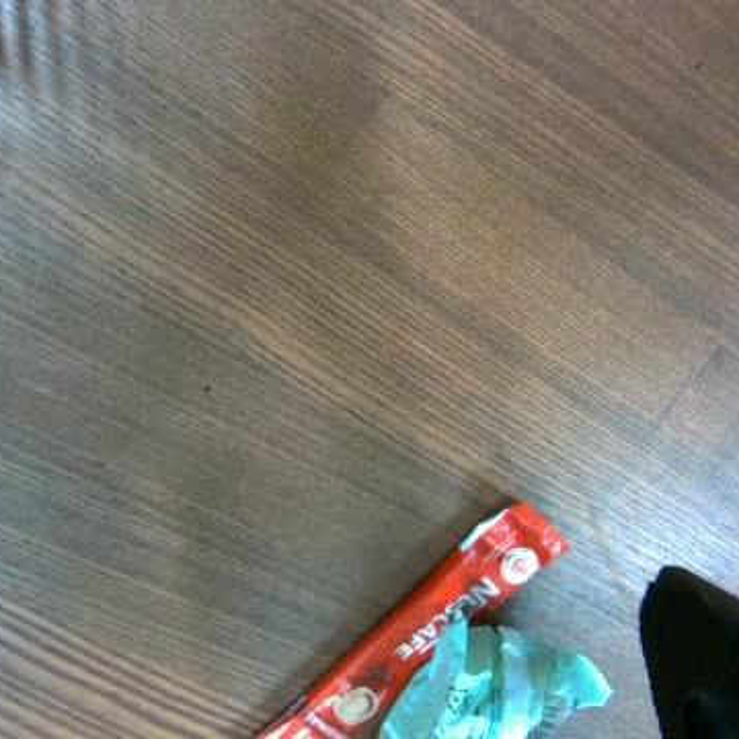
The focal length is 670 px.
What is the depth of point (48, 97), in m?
0.210
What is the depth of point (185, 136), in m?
0.218
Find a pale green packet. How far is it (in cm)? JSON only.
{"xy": [499, 686], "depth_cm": 22.5}
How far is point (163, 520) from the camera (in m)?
0.241
